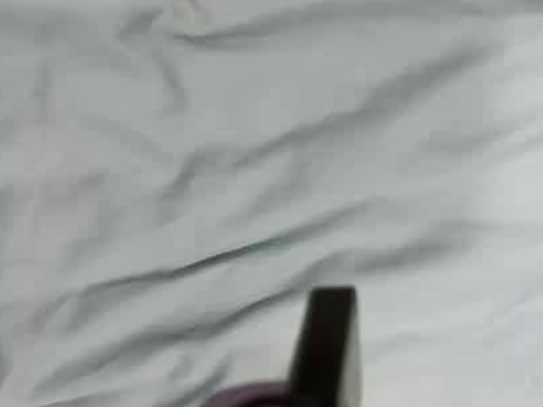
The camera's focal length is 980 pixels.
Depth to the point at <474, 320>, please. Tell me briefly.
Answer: Roughly 54.6 centimeters from the viewpoint.
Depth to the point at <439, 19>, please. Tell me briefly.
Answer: Roughly 50.7 centimeters from the viewpoint.
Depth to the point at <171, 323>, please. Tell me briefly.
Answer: Roughly 53.7 centimeters from the viewpoint.
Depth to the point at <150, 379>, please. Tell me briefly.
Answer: Roughly 54.5 centimeters from the viewpoint.
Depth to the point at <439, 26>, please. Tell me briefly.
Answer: Roughly 50.7 centimeters from the viewpoint.
